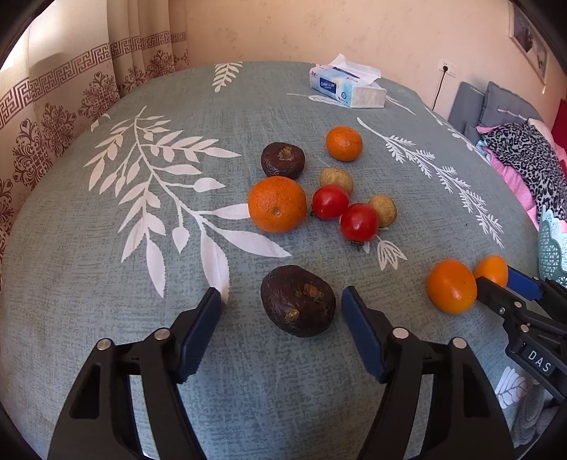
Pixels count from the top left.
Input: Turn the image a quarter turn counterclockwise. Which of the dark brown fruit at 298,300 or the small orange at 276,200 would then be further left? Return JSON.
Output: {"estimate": "the small orange"}
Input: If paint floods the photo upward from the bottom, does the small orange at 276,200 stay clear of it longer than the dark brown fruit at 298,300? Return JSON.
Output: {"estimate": "yes"}
